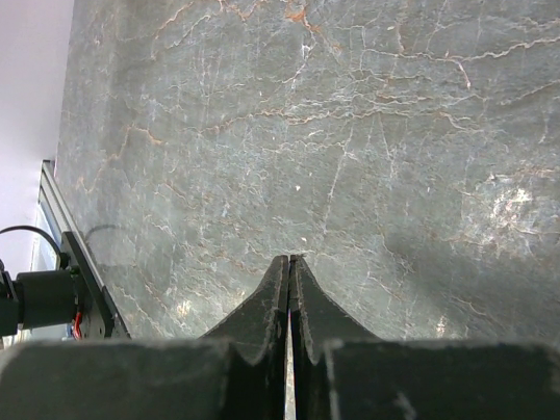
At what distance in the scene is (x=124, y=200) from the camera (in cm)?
39.3

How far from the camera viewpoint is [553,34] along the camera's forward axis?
119mm

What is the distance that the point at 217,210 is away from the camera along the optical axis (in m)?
0.264

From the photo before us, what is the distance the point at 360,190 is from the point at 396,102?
3.9cm

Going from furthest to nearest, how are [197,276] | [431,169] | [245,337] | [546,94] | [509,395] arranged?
[197,276] → [431,169] → [546,94] → [245,337] → [509,395]

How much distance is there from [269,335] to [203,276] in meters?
0.203

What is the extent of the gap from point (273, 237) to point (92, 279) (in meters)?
0.324

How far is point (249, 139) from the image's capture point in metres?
0.237

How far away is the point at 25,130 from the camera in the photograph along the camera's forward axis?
65.2cm

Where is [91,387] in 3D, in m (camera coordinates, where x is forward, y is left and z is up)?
(0.032, 0.015, -0.014)

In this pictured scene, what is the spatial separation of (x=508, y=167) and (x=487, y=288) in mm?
40

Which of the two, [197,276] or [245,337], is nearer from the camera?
[245,337]

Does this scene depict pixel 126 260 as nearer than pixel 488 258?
No

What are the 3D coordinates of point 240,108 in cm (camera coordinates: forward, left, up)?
(24.4, 2.3, 6.0)

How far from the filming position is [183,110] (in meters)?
0.301

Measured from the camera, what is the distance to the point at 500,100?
13.0 cm

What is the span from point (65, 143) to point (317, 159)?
0.502 meters

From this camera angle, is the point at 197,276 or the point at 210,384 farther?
the point at 197,276

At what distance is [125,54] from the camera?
1.301 ft

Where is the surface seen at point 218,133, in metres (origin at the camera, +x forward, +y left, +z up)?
(0.264, 0.040, 0.049)

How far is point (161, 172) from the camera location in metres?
0.329

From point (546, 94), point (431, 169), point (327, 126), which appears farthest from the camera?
point (327, 126)

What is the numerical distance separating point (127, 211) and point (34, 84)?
38.4 cm
